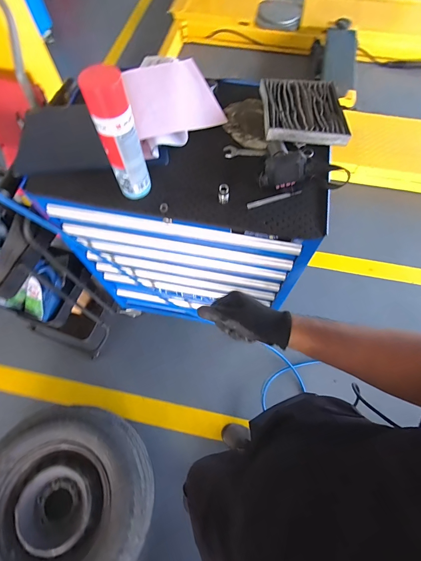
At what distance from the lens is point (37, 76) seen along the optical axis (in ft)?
3.442

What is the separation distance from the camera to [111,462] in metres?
1.122

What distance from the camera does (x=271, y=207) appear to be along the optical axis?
0.630 metres

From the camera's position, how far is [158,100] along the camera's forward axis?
0.728m

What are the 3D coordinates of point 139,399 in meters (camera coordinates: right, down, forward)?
(-0.350, 0.587, 1.441)

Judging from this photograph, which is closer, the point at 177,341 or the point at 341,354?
the point at 341,354

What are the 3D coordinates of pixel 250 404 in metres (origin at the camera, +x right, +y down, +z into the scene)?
(0.192, 0.594, 1.397)

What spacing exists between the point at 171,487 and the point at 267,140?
1364 mm

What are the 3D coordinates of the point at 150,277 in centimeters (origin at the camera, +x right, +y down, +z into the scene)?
(-21.0, -0.9, 102.0)

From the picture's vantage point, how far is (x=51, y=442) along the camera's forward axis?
3.843ft

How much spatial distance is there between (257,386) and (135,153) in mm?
1166

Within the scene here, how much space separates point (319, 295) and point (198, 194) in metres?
1.465

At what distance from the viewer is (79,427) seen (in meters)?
1.168

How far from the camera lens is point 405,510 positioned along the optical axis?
0.415m

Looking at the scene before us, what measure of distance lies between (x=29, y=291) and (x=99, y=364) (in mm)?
565

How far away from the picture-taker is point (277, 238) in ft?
2.079

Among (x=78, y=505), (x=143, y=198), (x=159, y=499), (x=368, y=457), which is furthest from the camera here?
(x=159, y=499)

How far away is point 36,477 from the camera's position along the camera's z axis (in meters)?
1.130

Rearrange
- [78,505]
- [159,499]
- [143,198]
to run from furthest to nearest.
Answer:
[159,499], [78,505], [143,198]

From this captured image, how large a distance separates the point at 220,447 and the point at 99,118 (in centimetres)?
130.1

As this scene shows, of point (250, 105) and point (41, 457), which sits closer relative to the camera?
point (250, 105)

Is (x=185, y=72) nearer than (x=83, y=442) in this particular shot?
Yes

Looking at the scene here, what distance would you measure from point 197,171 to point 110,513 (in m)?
1.213
